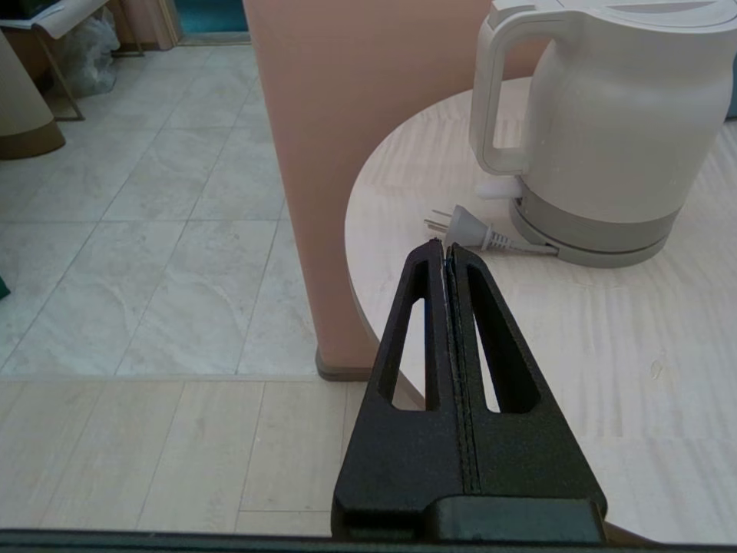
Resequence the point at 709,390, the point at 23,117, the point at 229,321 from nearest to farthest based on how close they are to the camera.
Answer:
the point at 709,390, the point at 229,321, the point at 23,117

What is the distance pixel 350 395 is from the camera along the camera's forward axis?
119.6cm

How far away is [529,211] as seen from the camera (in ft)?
1.37

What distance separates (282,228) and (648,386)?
55.25 inches

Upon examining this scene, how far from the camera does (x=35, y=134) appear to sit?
1.95 m

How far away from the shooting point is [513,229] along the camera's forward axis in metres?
0.44

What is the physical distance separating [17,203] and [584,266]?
1.98 m

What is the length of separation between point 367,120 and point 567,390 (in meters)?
0.54

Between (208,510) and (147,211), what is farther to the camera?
(147,211)

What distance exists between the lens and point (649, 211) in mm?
372

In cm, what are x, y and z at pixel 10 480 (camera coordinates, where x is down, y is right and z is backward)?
(44.1, -77.1, -112.2)

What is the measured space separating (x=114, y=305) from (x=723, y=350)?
4.794ft

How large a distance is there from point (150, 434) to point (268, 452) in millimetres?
279

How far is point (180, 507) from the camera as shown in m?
1.05

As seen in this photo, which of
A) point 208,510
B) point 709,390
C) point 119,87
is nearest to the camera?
point 709,390

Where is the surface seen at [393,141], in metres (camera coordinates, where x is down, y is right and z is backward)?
(-0.148, 0.028, -0.551)

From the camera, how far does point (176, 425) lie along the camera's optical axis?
117.3cm

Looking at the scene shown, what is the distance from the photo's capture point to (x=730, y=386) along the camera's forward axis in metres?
0.32

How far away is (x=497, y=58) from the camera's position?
0.34 meters

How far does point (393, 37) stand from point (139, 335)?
1.06 m

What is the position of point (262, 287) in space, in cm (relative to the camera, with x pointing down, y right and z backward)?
(3.1, -29.9, -145.2)

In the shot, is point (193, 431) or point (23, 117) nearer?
point (193, 431)
